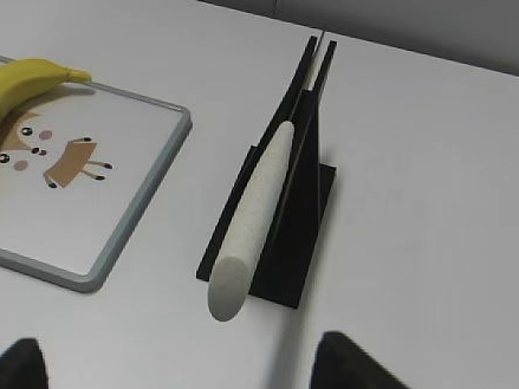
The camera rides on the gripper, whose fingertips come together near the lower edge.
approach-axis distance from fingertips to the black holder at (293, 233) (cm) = 32
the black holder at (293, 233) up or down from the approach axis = down
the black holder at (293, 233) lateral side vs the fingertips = right
